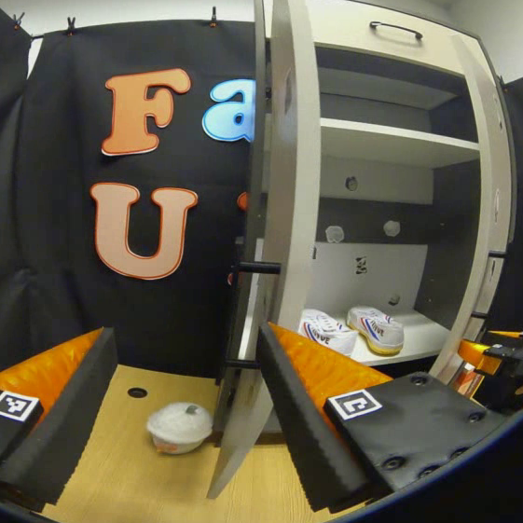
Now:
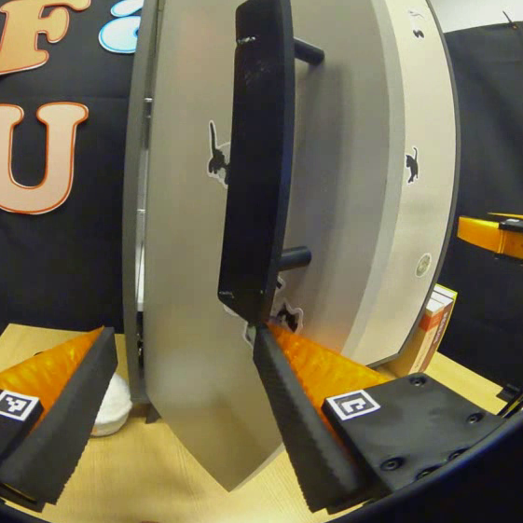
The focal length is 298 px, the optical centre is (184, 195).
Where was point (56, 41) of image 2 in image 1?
[164, 126]
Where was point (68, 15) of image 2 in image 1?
[171, 97]
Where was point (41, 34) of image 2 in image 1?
[149, 117]
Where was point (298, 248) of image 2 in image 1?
hidden
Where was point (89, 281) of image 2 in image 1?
[188, 337]
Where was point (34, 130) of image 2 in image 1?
[149, 209]
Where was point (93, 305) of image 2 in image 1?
[195, 359]
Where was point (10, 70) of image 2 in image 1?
[125, 152]
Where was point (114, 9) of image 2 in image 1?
[213, 93]
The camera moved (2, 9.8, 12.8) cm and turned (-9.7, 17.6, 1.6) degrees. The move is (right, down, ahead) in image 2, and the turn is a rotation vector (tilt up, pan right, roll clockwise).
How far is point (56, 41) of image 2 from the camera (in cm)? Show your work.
Same point in image 1: (164, 126)
Lens distortion: too large to triangulate
Depth by eye: about 67.8 cm
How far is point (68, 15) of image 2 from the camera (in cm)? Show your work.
Same point in image 1: (171, 97)
Lens distortion: too large to triangulate
Depth by eye: about 67.3 cm
